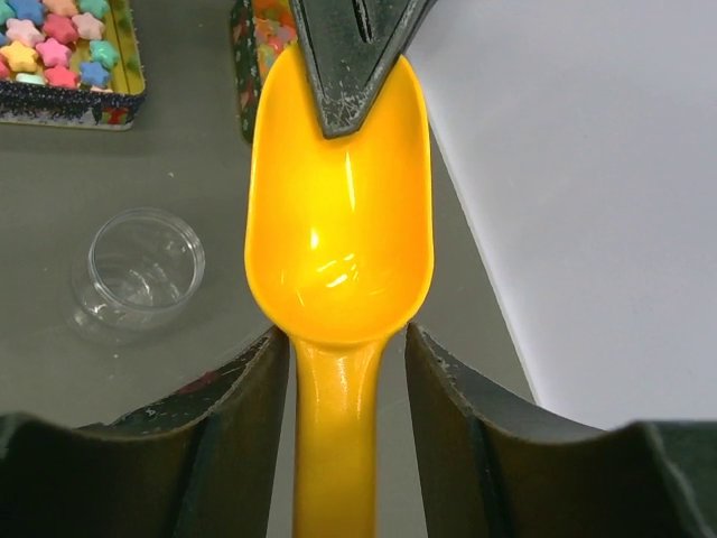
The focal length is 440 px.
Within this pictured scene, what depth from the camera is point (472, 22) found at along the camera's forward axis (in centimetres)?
63.1

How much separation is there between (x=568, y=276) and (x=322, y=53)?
0.56 metres

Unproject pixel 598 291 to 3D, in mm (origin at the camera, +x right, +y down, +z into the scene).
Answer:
(330, 26, 598)

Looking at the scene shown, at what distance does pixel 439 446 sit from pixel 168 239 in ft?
0.87

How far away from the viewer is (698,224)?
1.653 feet

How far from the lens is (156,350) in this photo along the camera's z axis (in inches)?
14.21

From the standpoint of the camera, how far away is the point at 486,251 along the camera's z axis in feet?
2.29

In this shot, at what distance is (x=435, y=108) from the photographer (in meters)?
0.70

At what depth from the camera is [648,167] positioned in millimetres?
525

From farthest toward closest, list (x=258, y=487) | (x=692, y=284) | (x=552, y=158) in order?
(x=552, y=158) → (x=692, y=284) → (x=258, y=487)

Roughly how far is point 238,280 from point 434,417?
35.0 centimetres

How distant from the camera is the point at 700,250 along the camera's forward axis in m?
0.51

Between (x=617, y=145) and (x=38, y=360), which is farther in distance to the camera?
(x=617, y=145)

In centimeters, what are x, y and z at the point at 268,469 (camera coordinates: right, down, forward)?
(-2.3, 5.0, 11.0)

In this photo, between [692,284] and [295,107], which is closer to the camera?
[295,107]

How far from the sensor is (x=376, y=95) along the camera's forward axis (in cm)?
16.5

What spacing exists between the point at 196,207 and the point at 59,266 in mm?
124

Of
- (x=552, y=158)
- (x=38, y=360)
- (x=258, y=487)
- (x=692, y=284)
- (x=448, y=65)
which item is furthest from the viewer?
(x=448, y=65)

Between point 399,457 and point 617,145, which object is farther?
point 617,145

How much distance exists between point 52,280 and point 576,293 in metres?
0.61

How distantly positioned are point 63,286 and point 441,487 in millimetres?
344

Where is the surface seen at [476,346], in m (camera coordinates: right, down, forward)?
(0.166, 0.104, 0.614)

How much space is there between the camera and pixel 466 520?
0.07 meters
